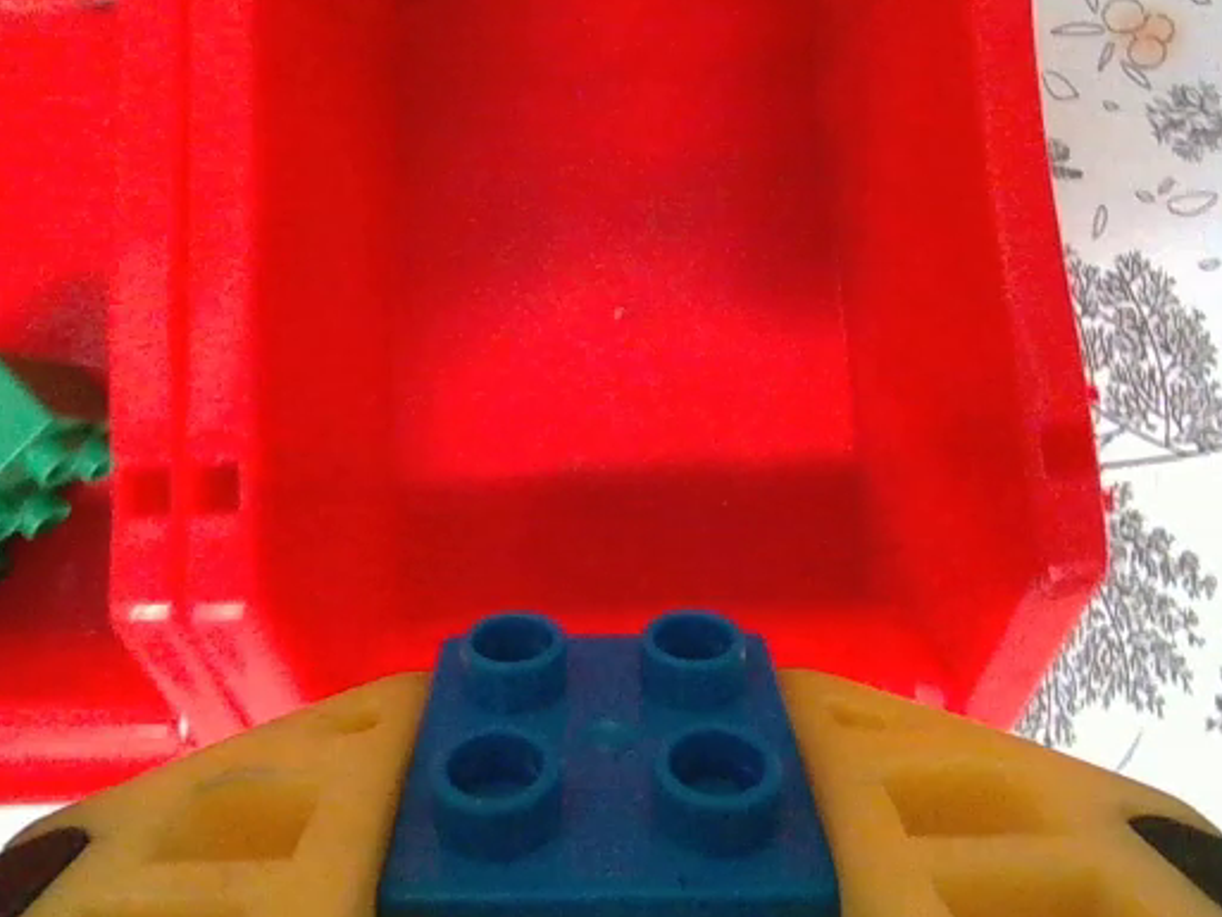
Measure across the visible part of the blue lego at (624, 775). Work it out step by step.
Actual size ≈ 3.1 cm
Edge pixels: (408, 775), (806, 775)
Apparent size = 806 - 408 = 398 px
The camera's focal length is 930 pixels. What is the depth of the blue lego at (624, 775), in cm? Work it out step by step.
Depth = focal length * actual size / apparent size = 930 * 3.1 / 398 = 7.2 cm
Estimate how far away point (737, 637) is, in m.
0.085
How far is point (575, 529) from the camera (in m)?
0.196
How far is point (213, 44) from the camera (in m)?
0.130
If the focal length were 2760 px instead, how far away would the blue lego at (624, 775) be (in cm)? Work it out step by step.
Depth = focal length * actual size / apparent size = 2760 * 3.1 / 398 = 21.5 cm
